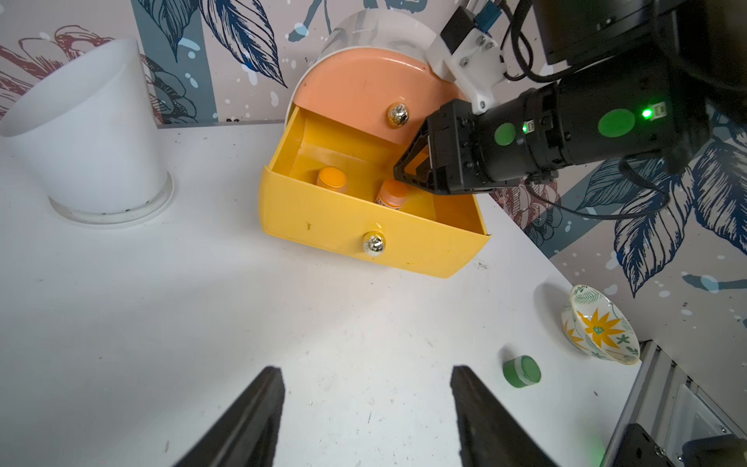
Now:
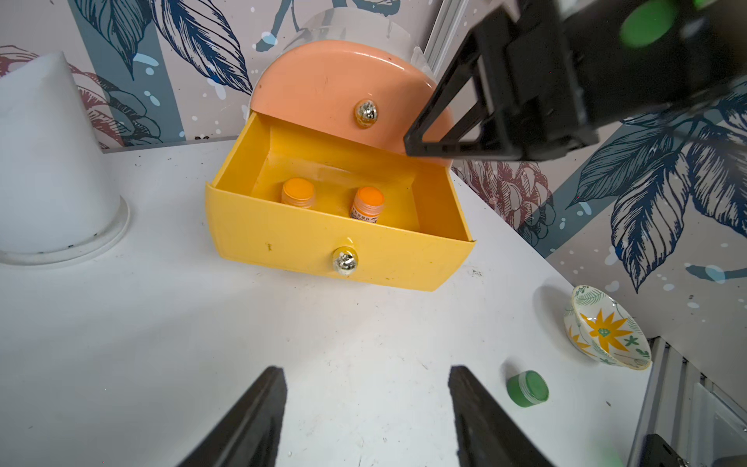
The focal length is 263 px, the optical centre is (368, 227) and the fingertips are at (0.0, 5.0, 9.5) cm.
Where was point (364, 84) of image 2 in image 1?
[398, 89]
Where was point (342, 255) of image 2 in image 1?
[373, 238]
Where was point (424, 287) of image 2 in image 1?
[439, 273]
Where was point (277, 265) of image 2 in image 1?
[312, 243]
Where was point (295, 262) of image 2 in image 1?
[328, 241]
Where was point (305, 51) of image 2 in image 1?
[349, 56]
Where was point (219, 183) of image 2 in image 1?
[274, 167]
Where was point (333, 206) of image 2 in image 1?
[362, 194]
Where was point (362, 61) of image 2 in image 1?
[398, 68]
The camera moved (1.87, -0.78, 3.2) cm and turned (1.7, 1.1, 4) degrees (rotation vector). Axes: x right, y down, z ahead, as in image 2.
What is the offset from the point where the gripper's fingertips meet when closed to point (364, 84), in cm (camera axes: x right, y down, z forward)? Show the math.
In image 1: (398, 89)
Lens distortion: small
Without the rotation = (398, 89) rotated by (-1.7, -1.1, -4) degrees = (383, 97)
Parallax in x = 383 - 364 = 19 px
Pixels from centre = 383 - 368 = 15 px
Depth = (focal length * move right - pixels from centre * move ahead) / parallax = (263 * 1.87 - 15 * 3.2) / 19 = (491.81 - 48) / 19 = 443.81 / 19 = 23.4 cm
Right of the camera: about -0.4 cm
Down from the camera: about -12.0 cm
From the fingertips = (right, down, depth) - fingertips = (-0.4, -12.0, 23.4) - (0.0, 5.0, 9.5) = (-0.4, -17.0, 13.9) cm
If I closed now, would that point be between the fingertips? no
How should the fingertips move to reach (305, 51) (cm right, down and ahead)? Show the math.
In image 1: (349, 56)
Lens distortion: small
Without the rotation = (349, 56) rotated by (-1.7, -1.1, -4) degrees = (333, 68)
Parallax in x = 333 - 305 = 28 px
Pixels from centre = 333 - 368 = -35 px
Depth = (focal length * move right - pixels from centre * move ahead) / parallax = (263 * 1.87 - (-35) * 3.2) / 28 = (491.81 - (-112)) / 28 = 603.81 / 28 = 21.6 cm
Right of the camera: about -5.1 cm
Down from the camera: about -13.6 cm
From the fingertips = (right, down, depth) - fingertips = (-5.1, -13.6, 21.6) - (0.0, 5.0, 9.5) = (-5.1, -18.6, 12.1) cm
If I closed now, would that point be between the fingertips? no
